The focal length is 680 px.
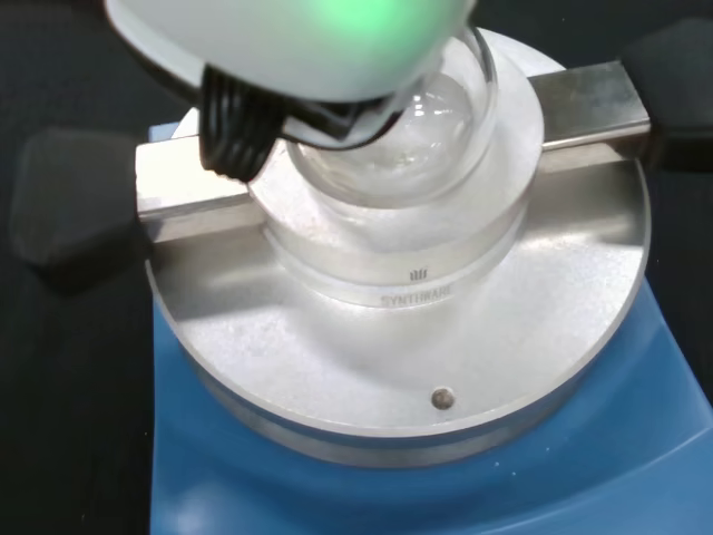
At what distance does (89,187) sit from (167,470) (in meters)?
0.082

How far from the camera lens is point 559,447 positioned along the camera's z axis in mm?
191

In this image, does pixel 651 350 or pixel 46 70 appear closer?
pixel 651 350

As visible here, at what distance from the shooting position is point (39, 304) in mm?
258

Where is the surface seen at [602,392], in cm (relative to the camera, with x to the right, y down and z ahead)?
(7.0, 3.6, 19.8)

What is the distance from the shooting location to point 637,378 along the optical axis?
0.200 metres

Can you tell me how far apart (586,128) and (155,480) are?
0.151 metres

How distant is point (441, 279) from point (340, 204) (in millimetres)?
33

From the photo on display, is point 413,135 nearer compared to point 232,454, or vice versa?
point 413,135

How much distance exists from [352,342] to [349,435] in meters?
0.023

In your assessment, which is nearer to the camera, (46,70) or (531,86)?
(531,86)

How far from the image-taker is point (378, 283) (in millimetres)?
169

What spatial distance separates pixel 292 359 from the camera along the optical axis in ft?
0.561

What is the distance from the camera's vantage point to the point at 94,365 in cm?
24.4

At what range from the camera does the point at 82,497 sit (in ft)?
0.729

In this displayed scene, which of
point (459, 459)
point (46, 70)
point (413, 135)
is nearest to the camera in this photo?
point (413, 135)

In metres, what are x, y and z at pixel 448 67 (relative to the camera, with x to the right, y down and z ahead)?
(0.020, -0.046, 0.158)

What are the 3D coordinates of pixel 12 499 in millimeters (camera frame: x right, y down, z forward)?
(-112, 75, 223)

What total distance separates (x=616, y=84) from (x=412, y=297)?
0.078m

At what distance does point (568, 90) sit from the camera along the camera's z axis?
17.9cm

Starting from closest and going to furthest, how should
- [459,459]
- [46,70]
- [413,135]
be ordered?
[413,135] → [459,459] → [46,70]

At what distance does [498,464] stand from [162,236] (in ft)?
0.363

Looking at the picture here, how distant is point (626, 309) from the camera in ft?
0.574
